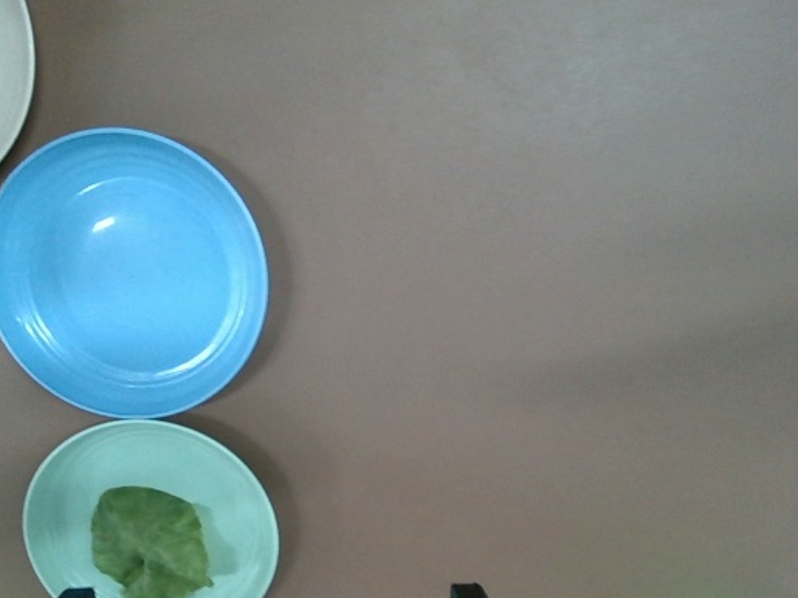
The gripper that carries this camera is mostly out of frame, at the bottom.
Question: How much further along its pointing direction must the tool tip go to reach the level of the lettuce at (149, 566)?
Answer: 289 mm

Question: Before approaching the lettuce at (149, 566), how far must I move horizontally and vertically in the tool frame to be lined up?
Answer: left: 115 mm, down: 123 mm

